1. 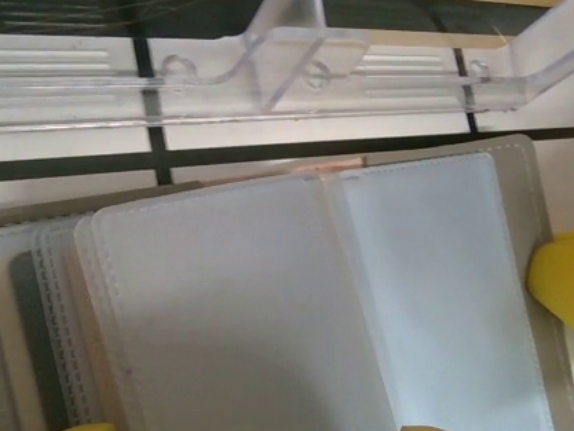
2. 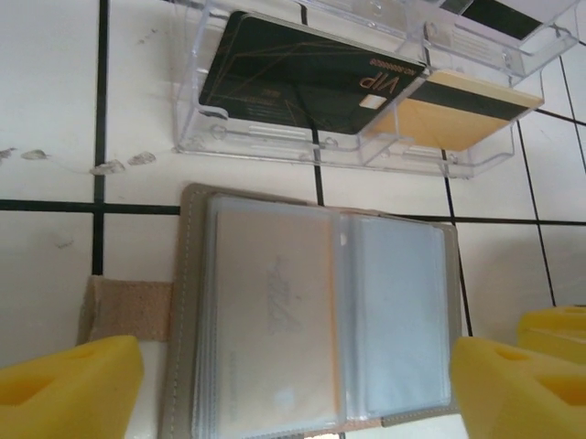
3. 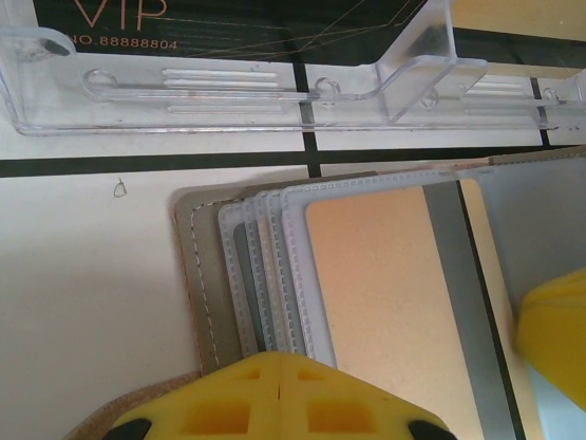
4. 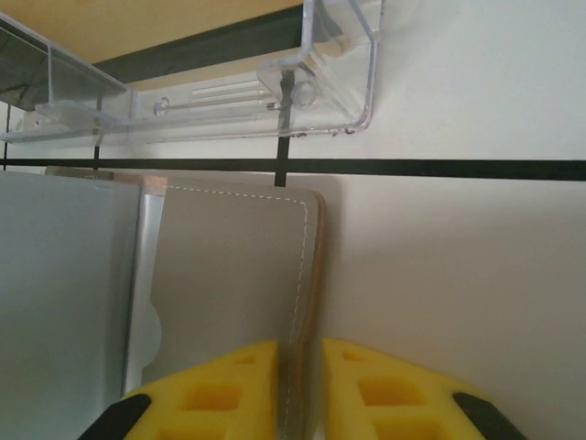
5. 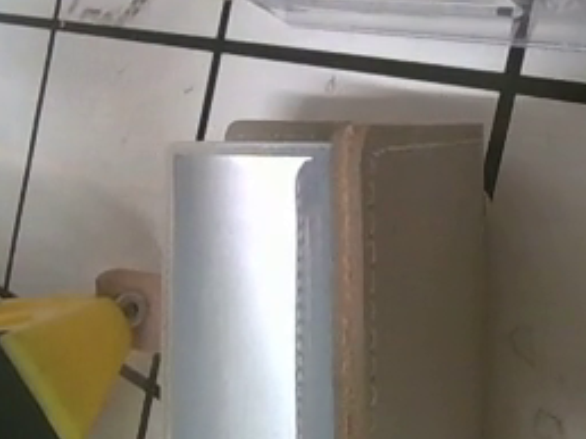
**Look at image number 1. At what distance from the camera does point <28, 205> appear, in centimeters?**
Roughly 10.2 centimetres

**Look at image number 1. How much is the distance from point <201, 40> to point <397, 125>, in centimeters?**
Roughly 5.9 centimetres

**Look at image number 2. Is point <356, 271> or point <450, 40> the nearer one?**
Point <356, 271>

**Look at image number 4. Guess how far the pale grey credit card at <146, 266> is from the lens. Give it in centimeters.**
Roughly 12.7 centimetres

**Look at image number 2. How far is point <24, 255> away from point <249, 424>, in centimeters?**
Roughly 10.0 centimetres

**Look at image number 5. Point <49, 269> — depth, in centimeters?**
Roughly 31.3 centimetres

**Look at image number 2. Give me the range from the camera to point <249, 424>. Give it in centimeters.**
Roughly 13.6 centimetres

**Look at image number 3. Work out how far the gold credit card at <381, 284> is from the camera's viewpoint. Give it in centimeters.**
Roughly 10.3 centimetres

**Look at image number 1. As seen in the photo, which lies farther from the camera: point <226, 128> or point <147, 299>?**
Point <226, 128>

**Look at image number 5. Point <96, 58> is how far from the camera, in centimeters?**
Roughly 30.2 centimetres

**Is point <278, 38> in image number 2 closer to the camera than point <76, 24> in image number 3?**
Nope

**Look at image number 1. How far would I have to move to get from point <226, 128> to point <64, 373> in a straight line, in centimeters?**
Roughly 6.4 centimetres

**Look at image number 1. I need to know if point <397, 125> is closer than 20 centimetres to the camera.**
Yep

